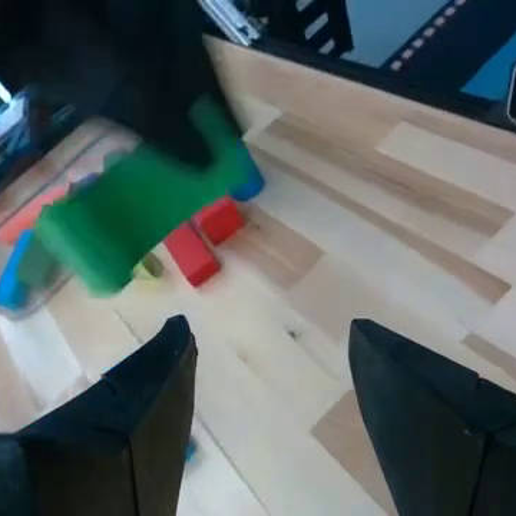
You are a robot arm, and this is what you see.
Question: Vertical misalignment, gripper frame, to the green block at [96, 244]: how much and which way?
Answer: 1.2 cm up

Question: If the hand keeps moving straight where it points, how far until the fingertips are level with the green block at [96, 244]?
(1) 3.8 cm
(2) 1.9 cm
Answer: 1

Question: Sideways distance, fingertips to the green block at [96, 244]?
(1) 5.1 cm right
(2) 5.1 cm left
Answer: 2

